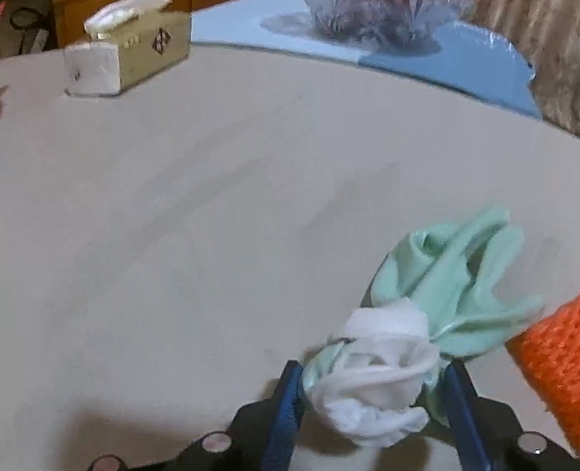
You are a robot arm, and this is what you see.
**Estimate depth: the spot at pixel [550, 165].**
The depth at the spot at pixel [550, 165] is 266 millimeters.

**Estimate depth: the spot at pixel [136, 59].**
The depth at the spot at pixel [136, 59] is 324 millimeters.

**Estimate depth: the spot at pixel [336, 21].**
The depth at the spot at pixel [336, 21] is 445 millimeters.

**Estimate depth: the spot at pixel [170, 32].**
The depth at the spot at pixel [170, 32] is 350 millimeters.

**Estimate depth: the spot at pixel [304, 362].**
The depth at the spot at pixel [304, 362] is 142 millimeters.

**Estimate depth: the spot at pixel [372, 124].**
The depth at the spot at pixel [372, 124] is 285 millimeters.

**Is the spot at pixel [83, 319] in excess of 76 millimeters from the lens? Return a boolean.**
true

